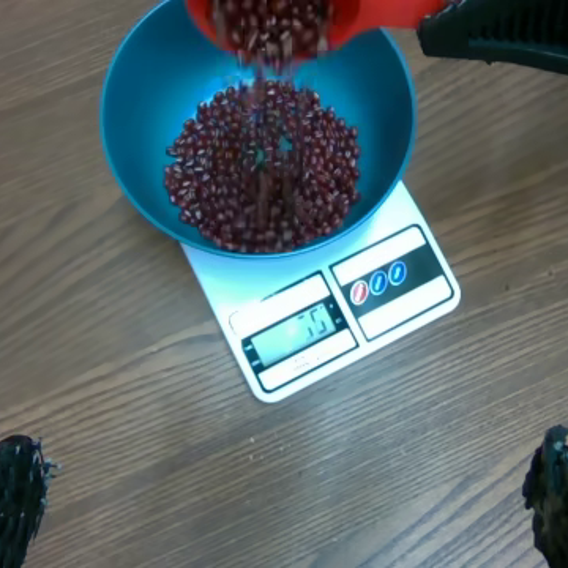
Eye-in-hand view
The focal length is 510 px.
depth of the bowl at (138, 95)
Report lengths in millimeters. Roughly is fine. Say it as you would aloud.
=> Two hundred ninety-eight millimetres
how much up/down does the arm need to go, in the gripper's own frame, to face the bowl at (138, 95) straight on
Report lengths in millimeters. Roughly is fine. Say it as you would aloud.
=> Up by forty millimetres
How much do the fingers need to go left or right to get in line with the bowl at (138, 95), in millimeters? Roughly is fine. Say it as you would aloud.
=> Left by ninety-one millimetres
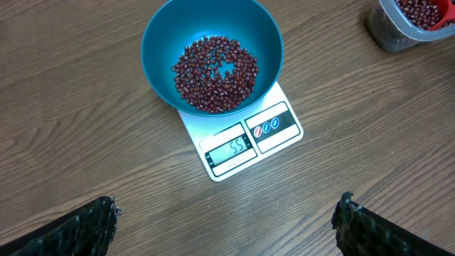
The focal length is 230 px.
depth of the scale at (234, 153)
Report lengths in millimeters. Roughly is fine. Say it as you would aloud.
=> Three hundred thirty-one millimetres
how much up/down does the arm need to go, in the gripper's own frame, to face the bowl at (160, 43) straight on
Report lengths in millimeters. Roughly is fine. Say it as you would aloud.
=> Up by forty millimetres
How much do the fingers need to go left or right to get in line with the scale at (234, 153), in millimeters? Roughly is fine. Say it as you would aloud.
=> Right by nine millimetres
